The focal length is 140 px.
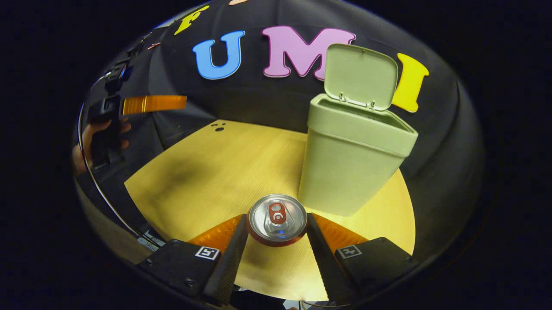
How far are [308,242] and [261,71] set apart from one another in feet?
2.288

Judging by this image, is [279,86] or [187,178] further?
[279,86]

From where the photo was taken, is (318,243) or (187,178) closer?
(318,243)

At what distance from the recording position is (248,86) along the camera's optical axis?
564 millimetres

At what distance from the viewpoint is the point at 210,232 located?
9.6 centimetres

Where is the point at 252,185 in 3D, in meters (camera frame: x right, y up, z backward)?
(-0.071, -0.093, -0.419)

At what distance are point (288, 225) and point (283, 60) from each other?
585 mm

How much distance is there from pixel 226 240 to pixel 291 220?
6.3cm

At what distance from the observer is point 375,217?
29.2 cm

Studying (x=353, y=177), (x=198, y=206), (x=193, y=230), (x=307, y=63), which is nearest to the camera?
(x=353, y=177)

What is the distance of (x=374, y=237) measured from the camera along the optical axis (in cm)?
23.8

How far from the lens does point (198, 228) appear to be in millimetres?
279

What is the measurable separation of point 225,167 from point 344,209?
0.424m

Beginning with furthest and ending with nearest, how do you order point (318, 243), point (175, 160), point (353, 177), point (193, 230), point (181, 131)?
point (181, 131)
point (175, 160)
point (193, 230)
point (353, 177)
point (318, 243)

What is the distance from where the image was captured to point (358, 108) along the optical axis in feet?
0.989

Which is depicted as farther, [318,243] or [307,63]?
[307,63]

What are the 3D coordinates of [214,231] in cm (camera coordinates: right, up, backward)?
(-5.5, -7.3, -9.8)

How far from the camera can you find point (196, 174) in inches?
17.83

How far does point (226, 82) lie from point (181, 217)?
69.4cm

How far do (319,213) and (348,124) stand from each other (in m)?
0.274

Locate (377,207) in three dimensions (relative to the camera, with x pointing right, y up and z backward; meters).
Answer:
(0.321, -0.172, -0.319)

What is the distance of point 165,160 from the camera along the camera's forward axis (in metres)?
0.510

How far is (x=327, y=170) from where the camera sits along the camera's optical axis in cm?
25.6
